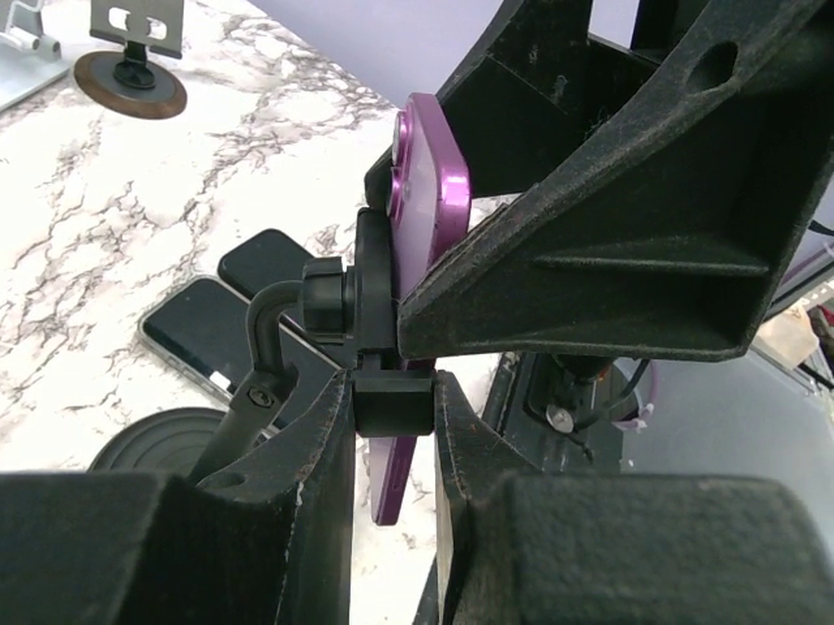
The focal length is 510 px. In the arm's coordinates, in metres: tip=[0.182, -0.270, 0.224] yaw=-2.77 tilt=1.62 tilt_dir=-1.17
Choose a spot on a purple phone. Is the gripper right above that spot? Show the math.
Purple phone: at (430, 205)
Going straight down, the gripper lands at: (398, 383)
Offset right in the picture ≈ -0.017 m, after correcting for the viewing angle (in raw pixels, the point is right of the landing spot)
Offset up in the picture ≈ 0.009 m
Picture right, in the arm's axes = (cos(yaw), sin(yaw)) = (cos(-2.77), sin(-2.77)) = (-0.932, -0.363)
Picture up, in the arm's axes = (-sin(yaw), cos(yaw)) = (0.363, -0.932)
Move = offset right × picture right + offset up × picture up = -0.017 × (-0.932, -0.363) + 0.009 × (0.363, -0.932) = (0.019, -0.002) m
Target = tip + move = (0.182, -0.270) + (0.019, -0.002) = (0.201, -0.272) m
Length of the move = √(0.019² + (-0.002)²) = 0.019 m
Lined up (within 0.02 m)? 0.019 < 0.02, so yes
